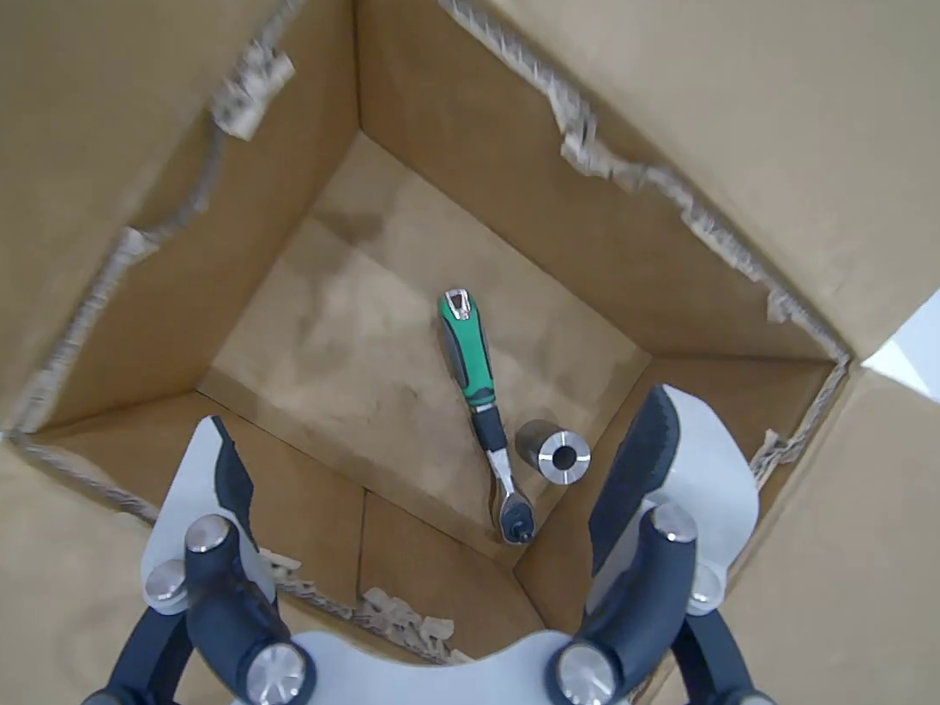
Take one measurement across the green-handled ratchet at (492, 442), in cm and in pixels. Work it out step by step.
Physical size ≈ 20.3 cm
Endpoints: (451, 290), (520, 543)
Size in the image = √((520 - 451)² + (543 - 290)²) = 262 px
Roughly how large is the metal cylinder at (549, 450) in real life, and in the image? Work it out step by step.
Physical size ≈ 5.9 cm
Endpoints: (516, 434), (587, 469)
Size in the image = √((587 - 516)² + (469 - 434)²) = 79 px
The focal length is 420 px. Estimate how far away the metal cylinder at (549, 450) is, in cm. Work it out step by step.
Distance = focal length · physical size / size in the image = 420 · 5.9 / 79 = 31.4 cm
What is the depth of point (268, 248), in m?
0.26
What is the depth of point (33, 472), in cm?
14.1
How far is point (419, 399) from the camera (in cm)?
31.7
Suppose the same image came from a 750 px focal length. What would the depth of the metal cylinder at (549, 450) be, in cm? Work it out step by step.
Distance = focal length · physical size / size in the image = 750 · 5.9 / 79 = 56.0 cm
